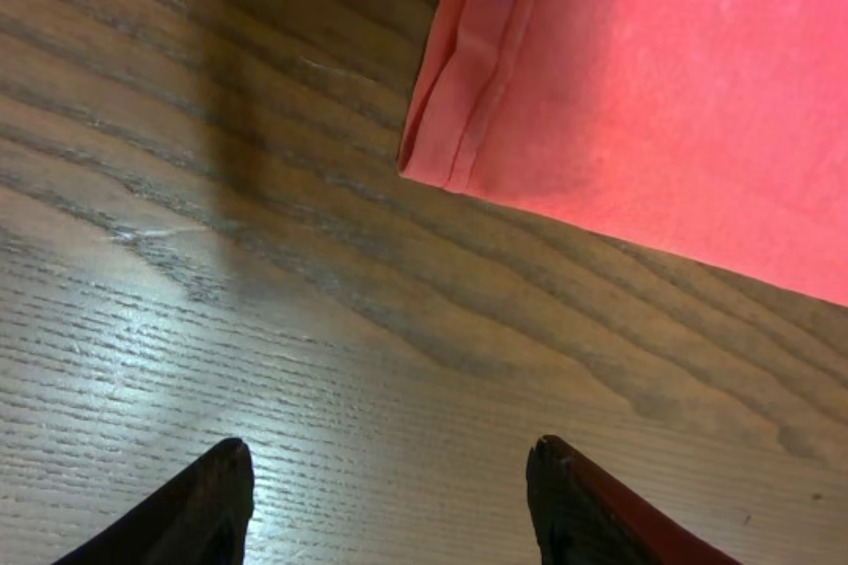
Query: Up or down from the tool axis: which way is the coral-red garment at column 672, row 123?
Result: It's up in the gripper's frame.
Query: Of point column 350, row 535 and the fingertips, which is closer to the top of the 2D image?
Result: The fingertips are nearer the top of the 2D image than point column 350, row 535.
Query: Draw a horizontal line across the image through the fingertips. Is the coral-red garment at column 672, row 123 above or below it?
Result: In the image, the coral-red garment at column 672, row 123 is above the fingertips.
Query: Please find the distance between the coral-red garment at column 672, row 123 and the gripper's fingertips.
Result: The gap is 5.3 inches.
